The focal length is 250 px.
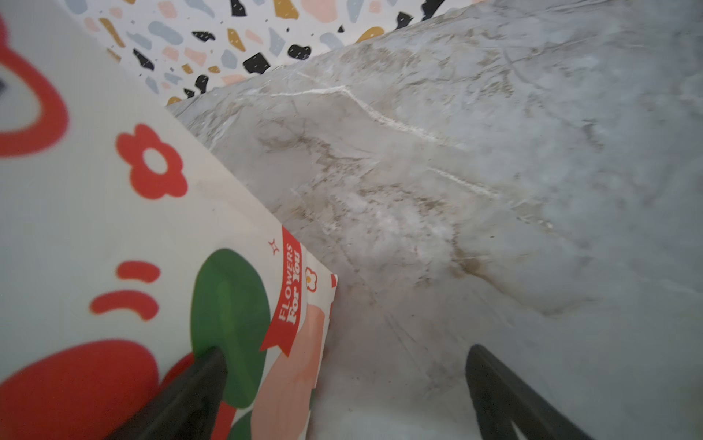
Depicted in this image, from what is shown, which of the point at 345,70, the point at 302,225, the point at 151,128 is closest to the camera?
the point at 151,128

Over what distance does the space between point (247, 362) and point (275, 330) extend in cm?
2.1

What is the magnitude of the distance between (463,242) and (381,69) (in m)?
0.272

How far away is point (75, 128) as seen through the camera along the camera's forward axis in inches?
2.44

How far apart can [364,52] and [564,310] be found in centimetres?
40.0

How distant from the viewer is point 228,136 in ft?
1.348

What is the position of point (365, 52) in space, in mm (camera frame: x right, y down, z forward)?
(31, -250, 393)

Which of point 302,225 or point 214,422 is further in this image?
point 302,225

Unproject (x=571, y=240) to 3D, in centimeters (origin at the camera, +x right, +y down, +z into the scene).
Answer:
(16.1, 1.4, 17.5)

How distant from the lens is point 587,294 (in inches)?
6.21

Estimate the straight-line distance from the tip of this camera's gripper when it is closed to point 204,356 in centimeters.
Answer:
5.0

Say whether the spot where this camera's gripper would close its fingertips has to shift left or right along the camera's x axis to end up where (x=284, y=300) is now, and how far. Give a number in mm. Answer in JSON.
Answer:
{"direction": "left", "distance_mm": 33}

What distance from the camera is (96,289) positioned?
0.064 m

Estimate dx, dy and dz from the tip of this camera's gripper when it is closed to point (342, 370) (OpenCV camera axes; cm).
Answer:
(-0.1, 5.6, 9.0)

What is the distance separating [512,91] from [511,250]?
0.171 meters

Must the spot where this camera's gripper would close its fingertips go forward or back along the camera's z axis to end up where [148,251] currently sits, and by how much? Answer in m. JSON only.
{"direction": "back", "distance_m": 0.019}

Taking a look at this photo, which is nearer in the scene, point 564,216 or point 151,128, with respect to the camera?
point 151,128

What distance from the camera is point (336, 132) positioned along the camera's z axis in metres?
0.319

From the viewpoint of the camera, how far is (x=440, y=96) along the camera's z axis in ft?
0.942

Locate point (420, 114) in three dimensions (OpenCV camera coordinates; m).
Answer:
(0.086, -0.113, 0.284)

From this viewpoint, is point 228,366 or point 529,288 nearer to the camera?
point 228,366

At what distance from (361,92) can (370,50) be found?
0.100 m

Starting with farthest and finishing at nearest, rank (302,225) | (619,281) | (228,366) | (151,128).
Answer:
(302,225) → (619,281) → (228,366) → (151,128)

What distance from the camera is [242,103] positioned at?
45.0cm

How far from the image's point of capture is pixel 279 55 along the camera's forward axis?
492mm

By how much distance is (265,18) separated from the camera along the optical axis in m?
0.442

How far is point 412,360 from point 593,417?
3.81 inches
